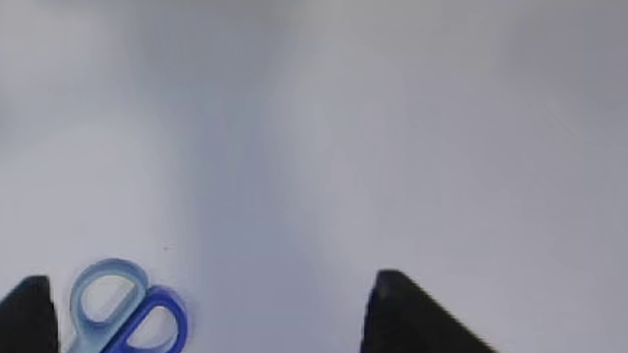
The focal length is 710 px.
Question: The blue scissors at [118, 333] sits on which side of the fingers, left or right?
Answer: Left

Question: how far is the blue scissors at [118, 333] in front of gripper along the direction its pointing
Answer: ~14.3 cm

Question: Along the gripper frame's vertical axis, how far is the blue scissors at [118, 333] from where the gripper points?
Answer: 12.4 cm down

